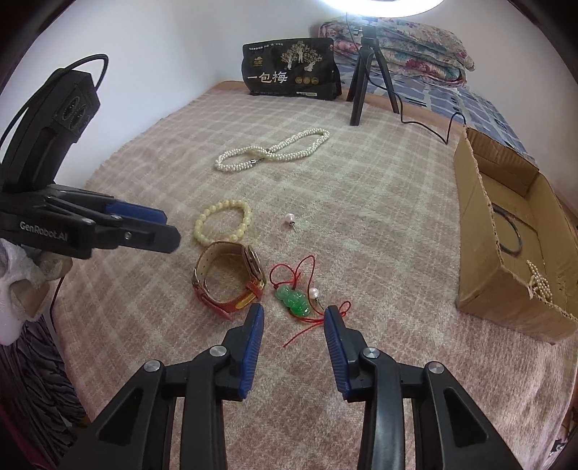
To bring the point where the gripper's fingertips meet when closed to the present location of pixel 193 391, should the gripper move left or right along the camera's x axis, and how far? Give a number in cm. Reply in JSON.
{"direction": "left", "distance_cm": 3.2}

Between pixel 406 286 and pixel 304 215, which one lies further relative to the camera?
pixel 304 215

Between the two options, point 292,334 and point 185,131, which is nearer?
point 292,334

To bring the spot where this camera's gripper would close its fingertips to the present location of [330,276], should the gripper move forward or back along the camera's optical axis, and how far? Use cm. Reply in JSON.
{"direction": "forward", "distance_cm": 4.2}

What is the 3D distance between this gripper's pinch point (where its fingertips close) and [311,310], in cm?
3.2

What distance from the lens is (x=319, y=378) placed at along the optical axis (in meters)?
0.129

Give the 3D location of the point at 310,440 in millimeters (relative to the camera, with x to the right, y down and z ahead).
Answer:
(13, 122, 105)

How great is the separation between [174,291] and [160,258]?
0.147ft

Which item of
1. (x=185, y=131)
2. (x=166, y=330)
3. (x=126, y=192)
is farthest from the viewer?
(x=185, y=131)

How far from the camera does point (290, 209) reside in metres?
0.213

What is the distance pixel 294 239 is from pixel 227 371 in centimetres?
13.7

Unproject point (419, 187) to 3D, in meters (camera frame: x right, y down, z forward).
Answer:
(0.149, -0.074, 0.219)

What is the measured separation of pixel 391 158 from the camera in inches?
9.99

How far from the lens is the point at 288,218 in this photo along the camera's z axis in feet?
0.660

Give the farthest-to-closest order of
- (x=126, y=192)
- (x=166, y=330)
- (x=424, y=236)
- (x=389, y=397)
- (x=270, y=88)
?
(x=270, y=88) → (x=126, y=192) → (x=424, y=236) → (x=166, y=330) → (x=389, y=397)

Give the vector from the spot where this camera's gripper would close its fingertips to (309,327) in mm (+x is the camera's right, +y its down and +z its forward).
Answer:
(12, 17, 22)

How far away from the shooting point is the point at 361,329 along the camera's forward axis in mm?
145

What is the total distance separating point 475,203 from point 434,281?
0.268 ft

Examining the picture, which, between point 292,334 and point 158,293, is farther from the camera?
point 158,293

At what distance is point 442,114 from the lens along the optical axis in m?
0.407

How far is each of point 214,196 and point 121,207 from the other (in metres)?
0.109

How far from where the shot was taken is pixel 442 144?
28.2 centimetres

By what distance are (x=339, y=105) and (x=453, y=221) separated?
328 mm

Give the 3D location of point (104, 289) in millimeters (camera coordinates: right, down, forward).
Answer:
(-209, 43, 183)

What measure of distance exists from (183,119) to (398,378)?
1.892 feet

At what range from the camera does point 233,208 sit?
22.3 centimetres

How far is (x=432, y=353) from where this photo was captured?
127 millimetres
